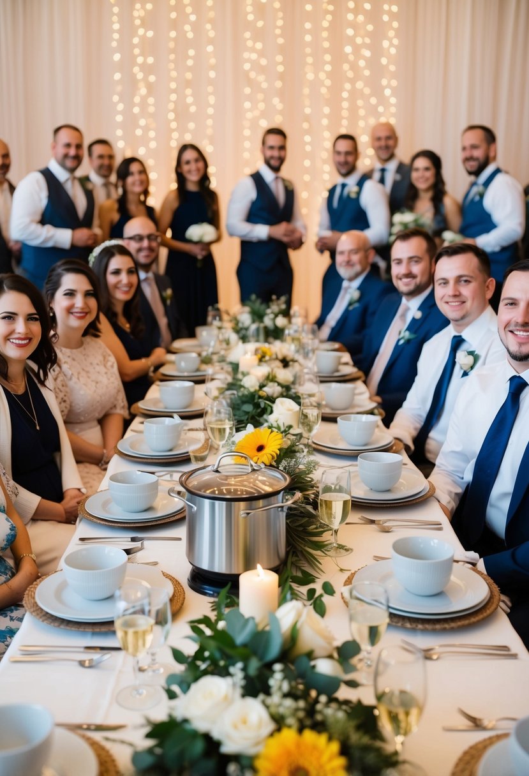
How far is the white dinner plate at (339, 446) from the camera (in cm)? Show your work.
Edge pixels: (313, 437), (393, 442)
True span ~ 22.6 cm
Span in pixels = sqrt((393 - 313)**2 + (442 - 437)**2) = 80 px
Focal length ~ 810 px
Depth = focal length * true span / span in pixels = 810 * 22.6 / 80 = 228.8 cm
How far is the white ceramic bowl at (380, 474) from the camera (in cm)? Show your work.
Edge pixels: (357, 470), (402, 470)
True span ~ 10.0 cm
Span in pixels = 402 - 357 = 45 px
Depth = focal length * true span / span in pixels = 810 * 10.0 / 45 = 180.0 cm
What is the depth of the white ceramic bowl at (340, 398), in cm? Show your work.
Edge pixels: (322, 391), (354, 391)
True span ~ 10.8 cm
Span in pixels = 354 - 322 = 32 px
Depth = focal length * true span / span in pixels = 810 * 10.8 / 32 = 273.4 cm
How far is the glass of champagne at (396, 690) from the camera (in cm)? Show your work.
Edge pixels: (400, 641), (400, 752)
True span ~ 12.2 cm
Span in pixels = 752 - 641 = 111 px
Depth = focal length * true span / span in pixels = 810 * 12.2 / 111 = 89.0 cm
